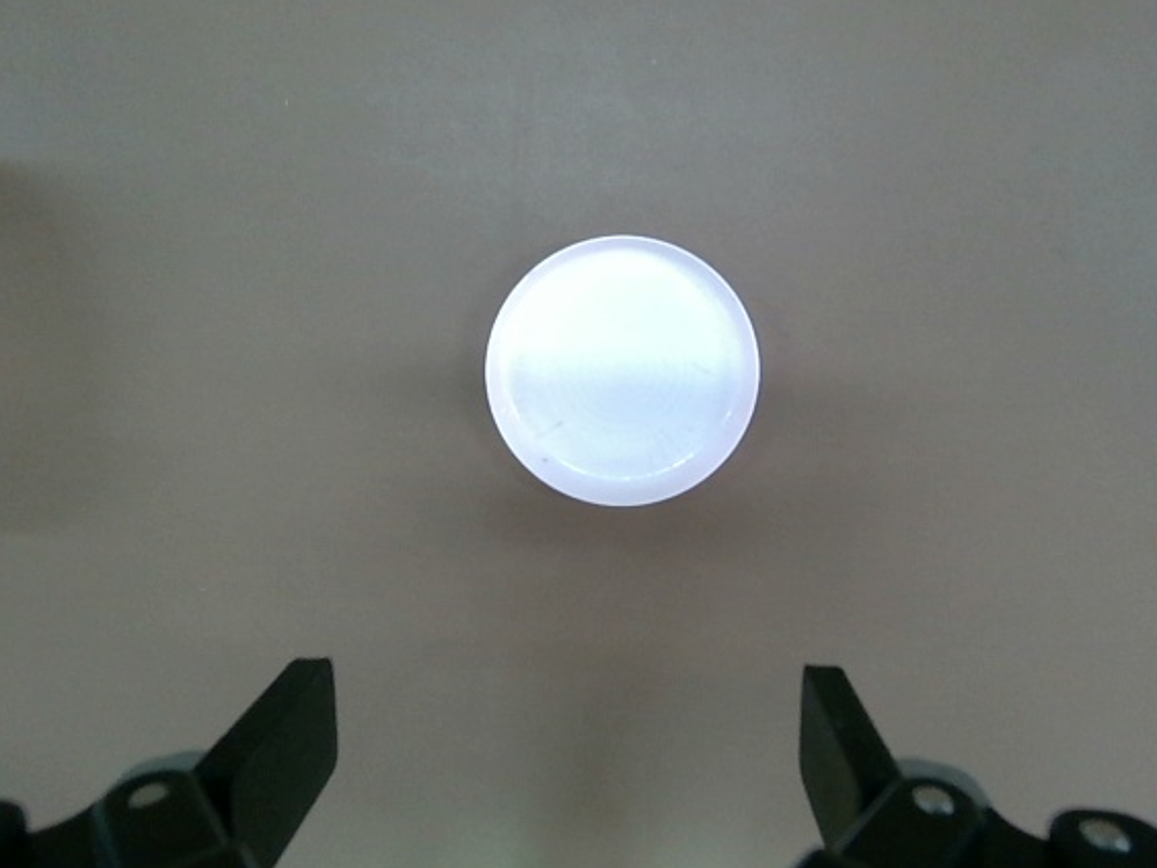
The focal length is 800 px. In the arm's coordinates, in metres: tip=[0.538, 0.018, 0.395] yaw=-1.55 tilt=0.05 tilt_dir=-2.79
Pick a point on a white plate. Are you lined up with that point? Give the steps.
White plate: pixel (619, 354)
Spot straight below the gripper: (596, 388)
Gap right in the picture: about 0.015 m
Gap up in the picture: about 0.023 m
Picture right, in the arm's axes = (cos(yaw), sin(yaw)) = (cos(-1.55), sin(-1.55)) = (0.021, -1.000)
Picture up, in the arm's axes = (-sin(yaw), cos(yaw)) = (1.000, 0.021)
Move = gap right * picture right + gap up * picture up = 0.015 * (0.021, -1.000) + 0.023 * (1.000, 0.021) = (0.023, -0.015) m
New position = tip + move = (0.538, 0.018) + (0.023, -0.015) = (0.561, 0.003) m
Distance to move = sqrt(0.023^2 + (-0.015)^2) = 0.027 m
Lined up (within 0.02 m)? 0.027 >= 0.02, so no
